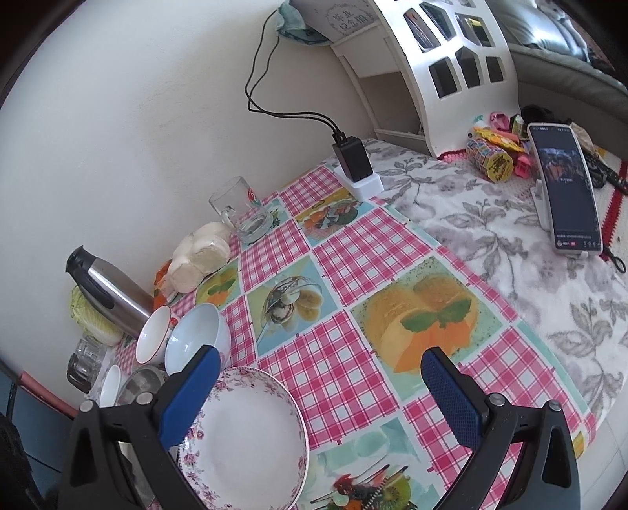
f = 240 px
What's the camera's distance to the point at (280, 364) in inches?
10.1 inches
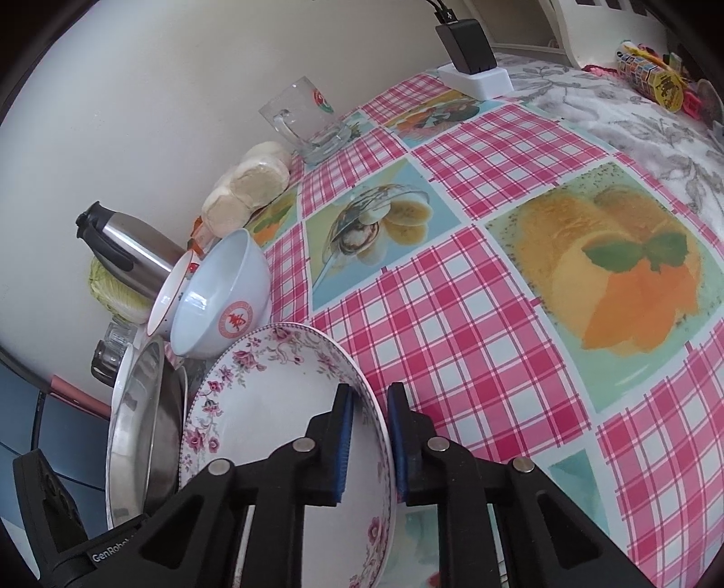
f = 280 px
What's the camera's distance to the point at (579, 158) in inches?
4.8 inches
